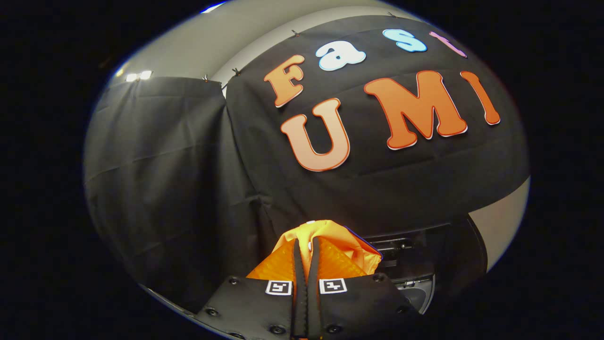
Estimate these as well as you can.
[INFO] point x=240, y=203 camera depth: 75.3 centimeters
[INFO] true distance point x=348, y=91 to point x=191, y=169: 80.8 centimeters
[INFO] direct distance point x=276, y=188–point x=368, y=132: 58.0 centimeters
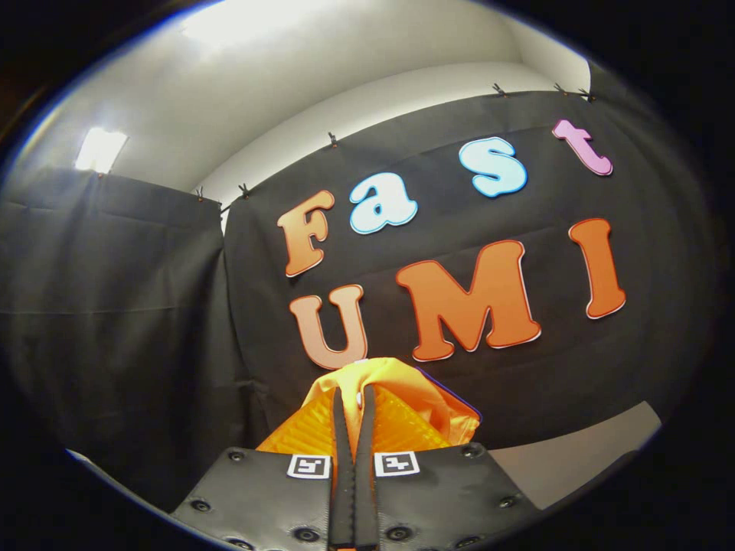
[INFO] point x=217, y=418 camera depth: 68.7 centimeters
[INFO] true distance point x=177, y=194 to point x=548, y=313: 154.6 centimeters
[INFO] direct distance point x=217, y=418–point x=295, y=198: 111.3 centimeters
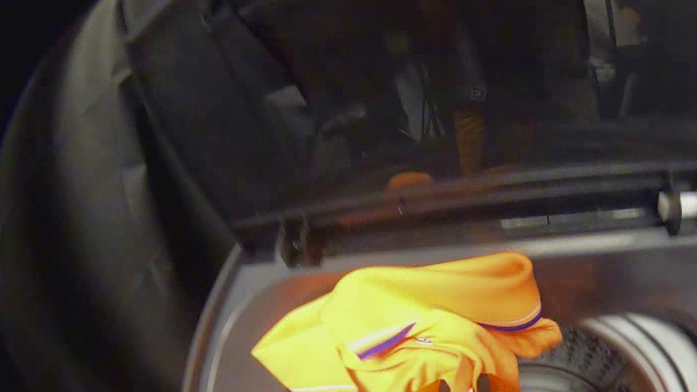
[INFO] the hinge fitting at x=692, y=206 camera depth: 8.9 centimeters
[INFO] true distance the hinge fitting at x=692, y=206 to the lid at x=455, y=49: 13.6 centimeters
[INFO] direct distance point x=282, y=251–point x=588, y=17: 21.7 centimeters
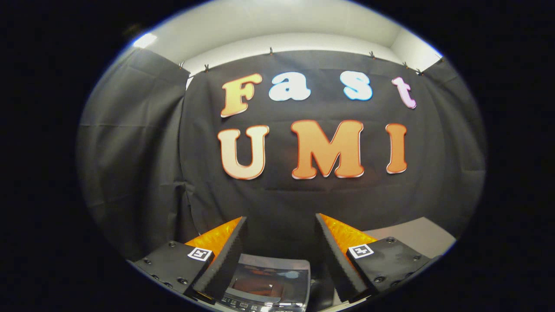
[INFO] point x=243, y=210 camera depth: 80.1 centimeters
[INFO] true distance point x=396, y=165 to point x=279, y=74: 94.1 centimeters
[INFO] direct distance point x=352, y=76–point x=282, y=98: 49.0 centimeters
